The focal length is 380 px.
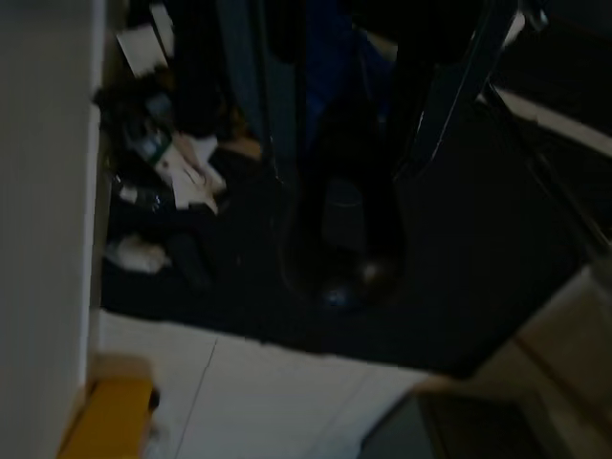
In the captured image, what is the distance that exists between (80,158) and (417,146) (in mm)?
685

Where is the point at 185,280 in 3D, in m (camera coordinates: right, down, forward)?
(-0.296, 0.111, 0.912)

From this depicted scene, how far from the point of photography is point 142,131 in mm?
661

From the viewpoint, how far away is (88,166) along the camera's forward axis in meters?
0.67

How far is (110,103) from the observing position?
2.003 feet

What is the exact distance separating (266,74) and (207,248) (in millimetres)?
849

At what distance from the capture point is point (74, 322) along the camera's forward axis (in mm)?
823

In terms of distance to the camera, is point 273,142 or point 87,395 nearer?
point 273,142

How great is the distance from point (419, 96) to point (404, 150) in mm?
14

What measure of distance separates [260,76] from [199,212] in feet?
2.62

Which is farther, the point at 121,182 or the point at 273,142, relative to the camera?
the point at 121,182

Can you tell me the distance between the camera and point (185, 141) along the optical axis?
27.63 inches

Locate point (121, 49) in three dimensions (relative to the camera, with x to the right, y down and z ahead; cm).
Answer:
(-30.3, -30.2, 61.2)

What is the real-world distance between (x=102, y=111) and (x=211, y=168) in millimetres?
213

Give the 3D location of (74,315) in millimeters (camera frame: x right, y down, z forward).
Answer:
(-504, 174, 809)

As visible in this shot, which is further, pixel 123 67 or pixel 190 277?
pixel 190 277

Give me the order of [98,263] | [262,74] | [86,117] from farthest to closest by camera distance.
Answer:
[98,263]
[86,117]
[262,74]

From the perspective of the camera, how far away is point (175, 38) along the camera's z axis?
2.020 ft

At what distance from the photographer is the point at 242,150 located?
764 mm

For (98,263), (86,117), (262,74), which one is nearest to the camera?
(262,74)

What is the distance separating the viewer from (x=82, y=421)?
104.0 centimetres

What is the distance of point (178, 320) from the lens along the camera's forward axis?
101.4 centimetres
